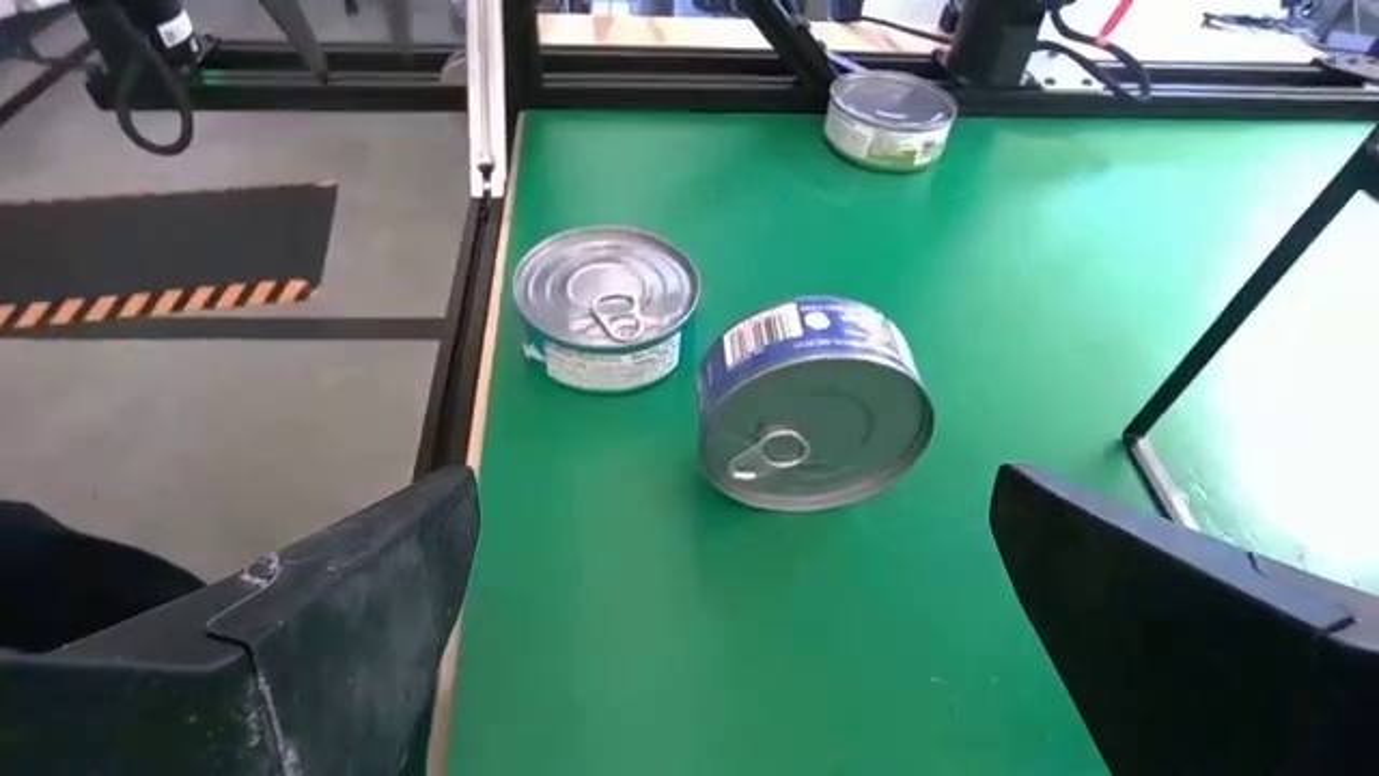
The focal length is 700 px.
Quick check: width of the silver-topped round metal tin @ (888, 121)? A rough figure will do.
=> approx. 0.08 meters
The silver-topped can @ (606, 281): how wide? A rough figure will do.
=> approx. 0.08 meters
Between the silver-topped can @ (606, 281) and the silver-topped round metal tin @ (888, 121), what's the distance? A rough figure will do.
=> approx. 0.25 meters
